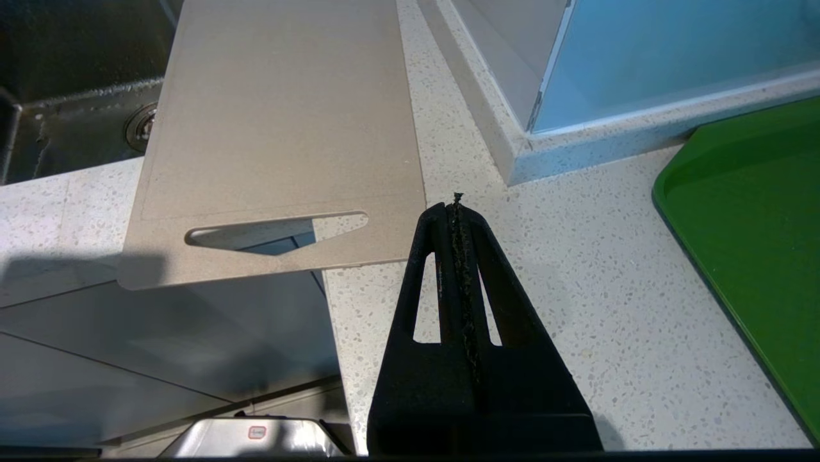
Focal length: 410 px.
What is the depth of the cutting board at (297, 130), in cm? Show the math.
True span ≈ 26.0 cm
Edges: (147, 146), (412, 118)
Span in pixels = √((412 - 147)² + (146 - 118)²) = 266 px
Depth = focal length · true span / span in pixels = 410 · 26.0 / 266 = 40.1 cm
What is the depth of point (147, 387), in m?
0.754
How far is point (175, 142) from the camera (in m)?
0.400
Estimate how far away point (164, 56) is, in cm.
71.1
